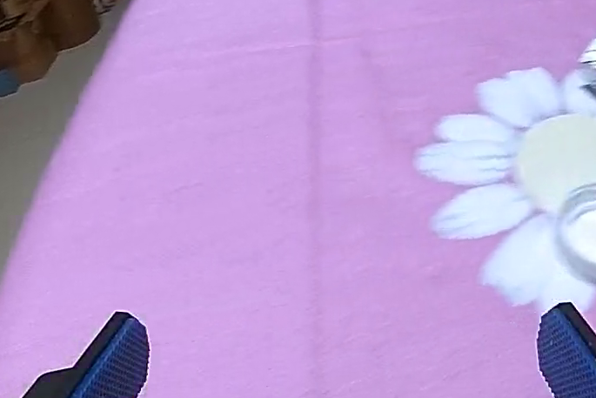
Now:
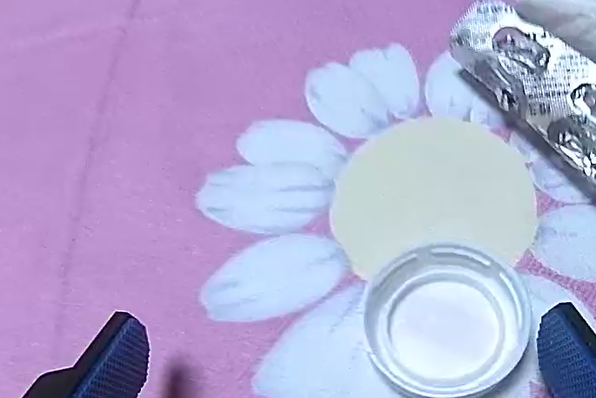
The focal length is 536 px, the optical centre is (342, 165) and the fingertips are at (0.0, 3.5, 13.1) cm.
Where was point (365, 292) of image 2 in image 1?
[550, 218]
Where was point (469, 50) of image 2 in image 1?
[593, 70]
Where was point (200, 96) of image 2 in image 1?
[396, 96]
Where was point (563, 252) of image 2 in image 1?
out of view
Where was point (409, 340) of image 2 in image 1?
[585, 243]
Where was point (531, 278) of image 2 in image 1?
out of view
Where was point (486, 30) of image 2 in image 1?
out of view
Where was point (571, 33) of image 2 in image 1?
out of view
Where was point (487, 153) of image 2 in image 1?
out of view
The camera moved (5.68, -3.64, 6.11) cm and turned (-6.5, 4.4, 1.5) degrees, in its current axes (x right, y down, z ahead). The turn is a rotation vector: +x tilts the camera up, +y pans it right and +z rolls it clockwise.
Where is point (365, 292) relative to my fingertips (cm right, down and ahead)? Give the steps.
In image 1: (550, 218)
Lens distortion: significant, but it mostly cancels in the depth
Corrected for the turn = (550, 218) rotated by (6.5, -4.4, -1.5) degrees = (504, 152)
Parallax in y = 152 − 292 = -140 px
Pixels from centre = 152 − 165 = -13 px
Depth = (focal length × move down − pixels from centre × move ahead) ÷ parallax = (536 × (-3.64) − (-13) × 6.11) ÷ (-140) = (-1951.04 − (-79.43)) ÷ (-140) = -1871.61 ÷ (-140) = 13.4 cm
Right of the camera = (x − centre x) × depth ÷ focal length = (365 − 342) × 13.4 ÷ 536 = 0.6 cm
Down from the camera = (y − centre y) × depth ÷ focal length = (292 − 165) × 13.4 ÷ 536 = 3.2 cm
Offset = (right, down, depth) − fingertips = (0.6, 3.2, 13.4) − (0.0, 3.5, 13.1) = (0.6, -0.3, 0.3) cm
Between the fingers? yes
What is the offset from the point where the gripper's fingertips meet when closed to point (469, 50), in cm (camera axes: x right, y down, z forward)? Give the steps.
In image 1: (593, 70)
Lens distortion: too large to triangulate
Depth ≈ 16.6 cm
Right of the camera ≈ 4.1 cm
Down from the camera ≈ -3.7 cm
Offset = (right, down, depth) − fingertips = (4.1, -3.7, 16.6) − (0.0, 3.5, 13.1) = (4.1, -7.2, 3.5) cm
Between the fingers? no
